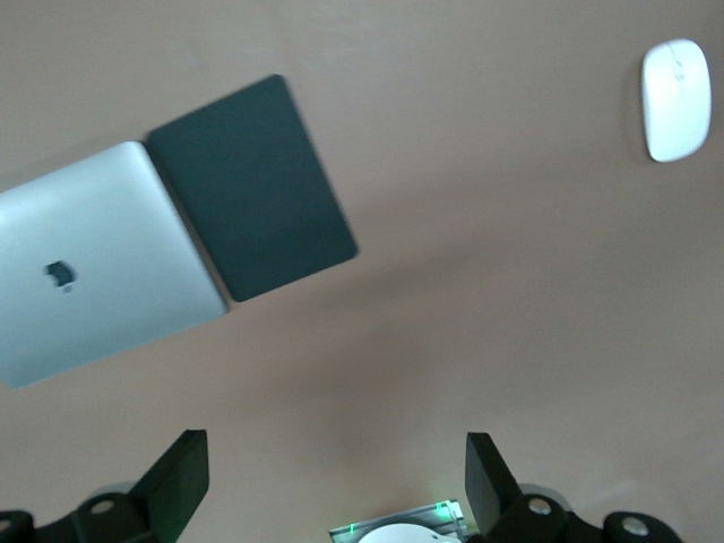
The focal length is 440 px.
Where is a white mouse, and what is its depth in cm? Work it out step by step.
Location: (674, 74)
Edge pixels: (673, 40), (680, 158)
Size in pixels = sqrt((680 - 673)**2 + (158 - 40)**2) = 118 px
Physical size ~ 11.5 cm
Distance from the camera = focal length * physical size / size in pixels = 440 * 11.5 / 118 = 42.9 cm
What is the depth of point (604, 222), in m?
0.492
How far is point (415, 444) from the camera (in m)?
0.592
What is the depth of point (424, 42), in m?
0.428
